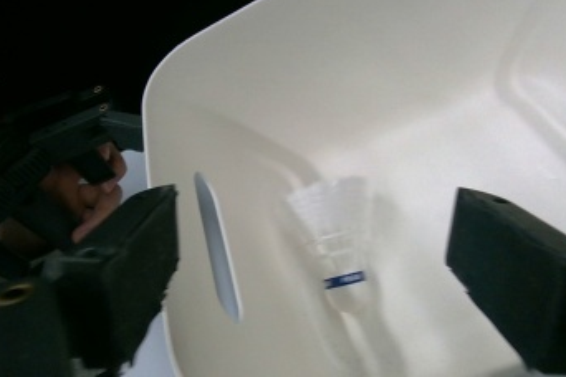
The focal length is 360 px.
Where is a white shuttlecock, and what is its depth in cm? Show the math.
Position in the image: (330, 205)
Edges: (323, 183), (368, 289)
Apparent size = sqrt((368 - 323)**2 + (289 - 183)**2) = 115 px
True size ~ 8.5 cm
Depth = focal length * true size / apparent size = 360 * 8.5 / 115 = 26.6 cm
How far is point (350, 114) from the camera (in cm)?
26.6
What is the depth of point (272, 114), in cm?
24.4
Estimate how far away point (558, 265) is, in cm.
6.3
